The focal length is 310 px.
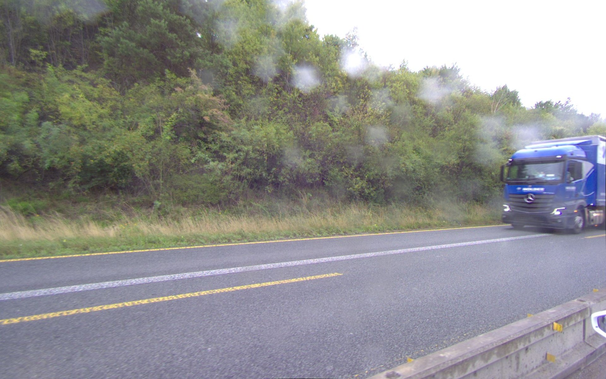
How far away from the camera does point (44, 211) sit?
373 inches

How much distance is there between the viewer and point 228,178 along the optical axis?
11.9 metres

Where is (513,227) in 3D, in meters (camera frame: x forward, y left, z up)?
(13.15, -8.81, -1.46)

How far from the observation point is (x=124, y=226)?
8630 mm

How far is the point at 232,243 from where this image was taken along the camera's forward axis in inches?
327

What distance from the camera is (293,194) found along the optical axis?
14.7 m

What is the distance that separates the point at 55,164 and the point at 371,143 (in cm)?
1357

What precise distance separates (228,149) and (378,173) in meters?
8.04

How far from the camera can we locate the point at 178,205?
11379 mm

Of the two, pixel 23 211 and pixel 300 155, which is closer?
pixel 23 211

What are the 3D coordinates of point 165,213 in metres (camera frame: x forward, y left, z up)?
(11.04, 4.98, -0.75)

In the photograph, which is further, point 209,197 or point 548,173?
point 548,173

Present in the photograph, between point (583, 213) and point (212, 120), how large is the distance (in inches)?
643

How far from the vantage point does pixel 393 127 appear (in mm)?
19773

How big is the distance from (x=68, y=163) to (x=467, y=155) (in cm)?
2213

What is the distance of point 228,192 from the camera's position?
12.6 meters

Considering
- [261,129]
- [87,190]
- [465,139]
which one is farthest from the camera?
[465,139]

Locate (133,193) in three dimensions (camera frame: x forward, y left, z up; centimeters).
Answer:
(1118, 618, -6)

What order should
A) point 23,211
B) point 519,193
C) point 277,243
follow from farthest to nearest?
point 519,193 > point 23,211 > point 277,243

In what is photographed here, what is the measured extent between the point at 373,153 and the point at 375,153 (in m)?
0.65

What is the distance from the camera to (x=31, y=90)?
12229mm

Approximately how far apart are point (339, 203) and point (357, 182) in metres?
1.38

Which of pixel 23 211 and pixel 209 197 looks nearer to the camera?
pixel 23 211
